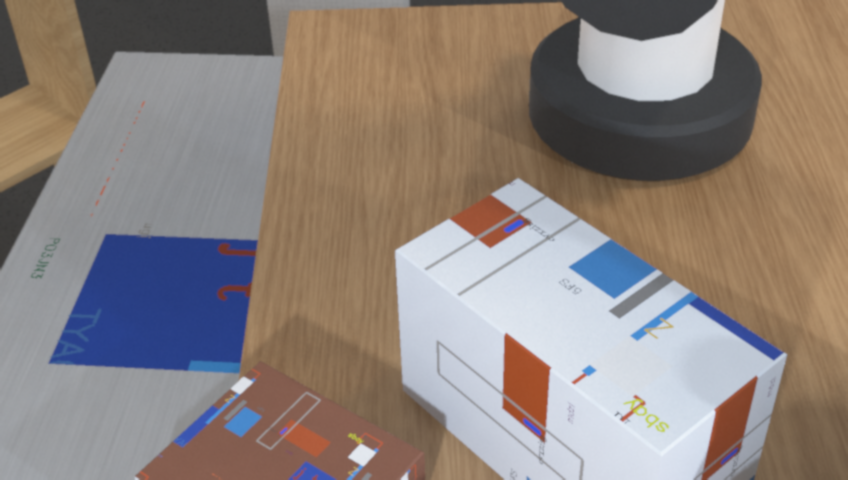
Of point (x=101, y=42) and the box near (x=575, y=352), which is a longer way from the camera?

Point (x=101, y=42)

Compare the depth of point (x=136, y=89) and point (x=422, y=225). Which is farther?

Point (x=136, y=89)

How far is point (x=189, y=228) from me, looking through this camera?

0.582 m

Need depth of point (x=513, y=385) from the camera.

0.421 m

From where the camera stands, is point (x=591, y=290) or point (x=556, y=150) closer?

Point (x=591, y=290)

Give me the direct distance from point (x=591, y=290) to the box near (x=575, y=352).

0.032 m

